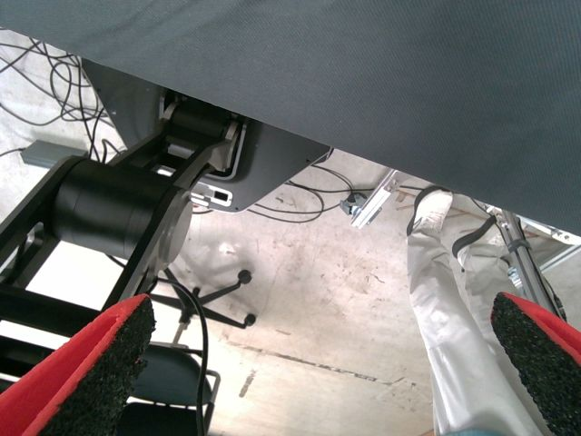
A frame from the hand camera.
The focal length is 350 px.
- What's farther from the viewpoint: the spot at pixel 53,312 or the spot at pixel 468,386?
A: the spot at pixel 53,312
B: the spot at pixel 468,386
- B
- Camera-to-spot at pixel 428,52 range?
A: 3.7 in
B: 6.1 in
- B
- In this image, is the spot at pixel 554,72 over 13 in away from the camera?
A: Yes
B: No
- B
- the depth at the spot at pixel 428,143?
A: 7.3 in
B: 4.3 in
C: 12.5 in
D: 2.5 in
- A
